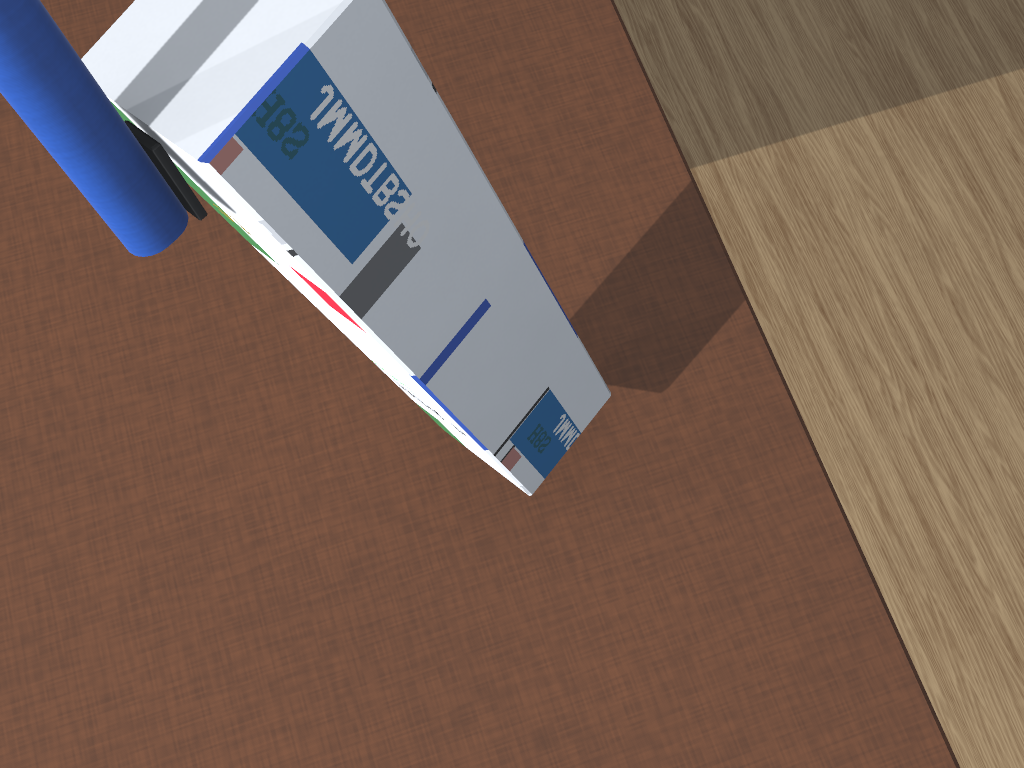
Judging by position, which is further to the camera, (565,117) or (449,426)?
(565,117)

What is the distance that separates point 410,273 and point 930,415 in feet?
4.070

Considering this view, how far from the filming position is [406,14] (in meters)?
0.423

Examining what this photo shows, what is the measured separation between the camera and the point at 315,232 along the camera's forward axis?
194 millimetres

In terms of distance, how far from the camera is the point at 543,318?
0.904 ft

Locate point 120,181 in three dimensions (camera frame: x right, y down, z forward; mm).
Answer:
(-65, -33, 175)

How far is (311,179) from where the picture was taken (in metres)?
0.187

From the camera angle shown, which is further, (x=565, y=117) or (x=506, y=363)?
(x=565, y=117)

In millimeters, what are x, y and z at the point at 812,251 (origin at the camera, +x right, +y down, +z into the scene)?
(400, -176, 1410)

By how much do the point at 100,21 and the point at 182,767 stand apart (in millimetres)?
285

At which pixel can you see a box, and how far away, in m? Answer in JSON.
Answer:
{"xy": [362, 206], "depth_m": 0.200}

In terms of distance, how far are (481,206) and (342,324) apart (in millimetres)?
50

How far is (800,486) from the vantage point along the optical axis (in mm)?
359

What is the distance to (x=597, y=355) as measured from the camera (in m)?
0.374

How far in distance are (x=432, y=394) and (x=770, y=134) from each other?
1319 mm

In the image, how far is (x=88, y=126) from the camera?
0.166 m

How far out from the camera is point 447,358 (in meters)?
0.251

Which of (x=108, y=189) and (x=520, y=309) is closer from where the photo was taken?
(x=108, y=189)
